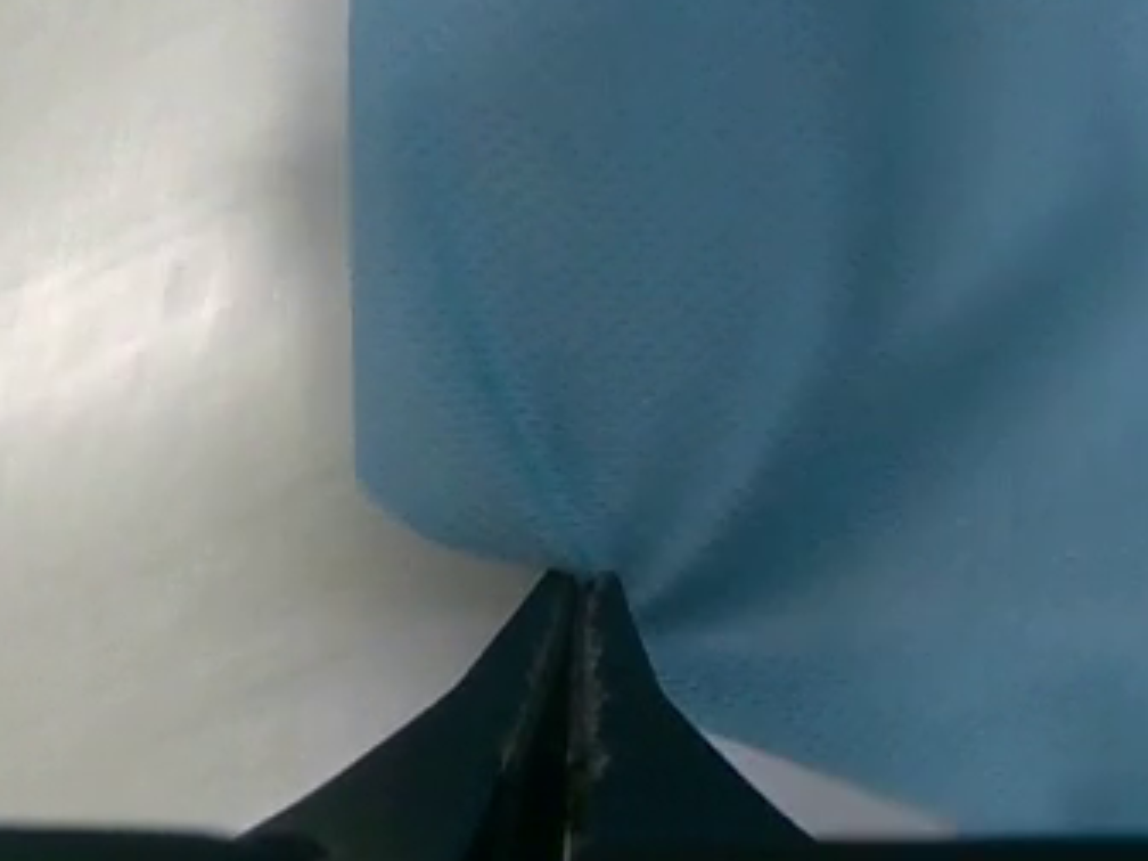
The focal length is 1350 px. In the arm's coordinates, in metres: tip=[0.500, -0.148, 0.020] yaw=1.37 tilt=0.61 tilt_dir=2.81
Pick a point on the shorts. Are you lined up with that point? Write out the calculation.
Shorts: at (1074, 230)
Going straight down, the gripper lands at: (574, 596)
Offset right in the image ≈ 0.051 m
Offset up in the image ≈ 0.041 m
Image right, in the arm's axes = (cos(yaw), sin(yaw)) = (cos(1.37), sin(1.37)) = (0.199, 0.980)
Image up, in the arm's axes = (-sin(yaw), cos(yaw)) = (-0.980, 0.199)
Move = offset right × image right + offset up × image up = 0.051 × (0.199, 0.980) + 0.041 × (-0.980, 0.199) = (-0.030, 0.058) m
New position = tip + move = (0.500, -0.148) + (-0.030, 0.058) = (0.470, -0.090) m
Distance to move = √((-0.030)² + 0.058²) = 0.065 m
Lined up (within 0.02 m)? 0.065 ≥ 0.02, so no
